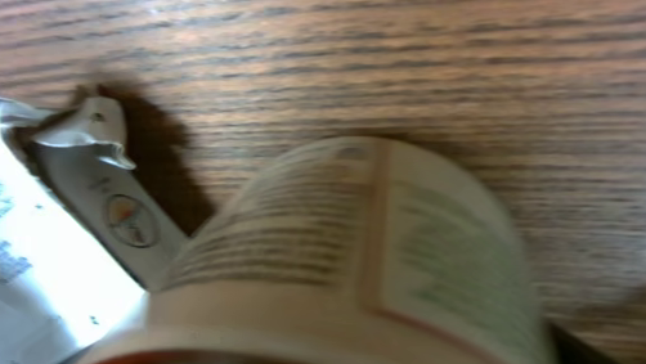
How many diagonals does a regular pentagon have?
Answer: A regular pentagon has five diagonals.
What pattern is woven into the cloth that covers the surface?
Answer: There is no cloth in view; the surface is bare, with a brown wood grain.
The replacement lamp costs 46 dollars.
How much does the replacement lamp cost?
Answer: 46 dollars
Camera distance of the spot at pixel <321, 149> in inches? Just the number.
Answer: 3
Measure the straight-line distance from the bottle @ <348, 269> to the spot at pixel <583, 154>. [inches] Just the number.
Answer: 2
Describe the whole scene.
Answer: A blurry close-up shows a rounded container with a printed, pale label lying on a brown wood-grain surface. To its left is a whitish-grey item with a crumpled, torn-looking edge and a small round emblem.
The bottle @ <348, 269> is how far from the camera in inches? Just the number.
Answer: 2
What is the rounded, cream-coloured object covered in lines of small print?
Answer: A labelled cylindrical container
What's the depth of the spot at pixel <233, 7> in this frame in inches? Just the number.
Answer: 3
